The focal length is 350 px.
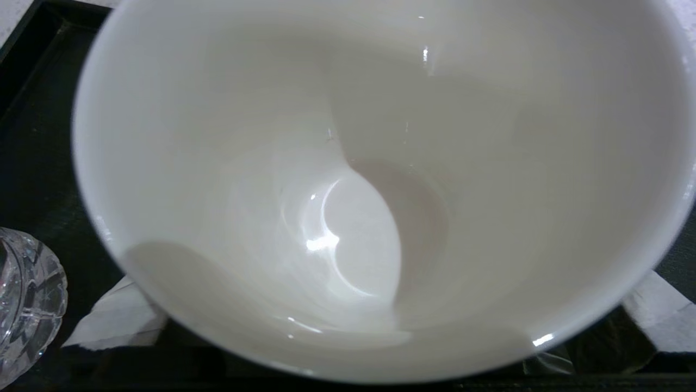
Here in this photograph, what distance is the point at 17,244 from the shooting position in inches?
5.19

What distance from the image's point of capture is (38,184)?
0.156 m

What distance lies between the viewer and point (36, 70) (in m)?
0.175

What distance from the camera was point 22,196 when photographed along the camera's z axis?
0.154 metres

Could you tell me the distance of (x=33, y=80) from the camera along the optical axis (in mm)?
173

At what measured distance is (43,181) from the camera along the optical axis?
15.7 cm
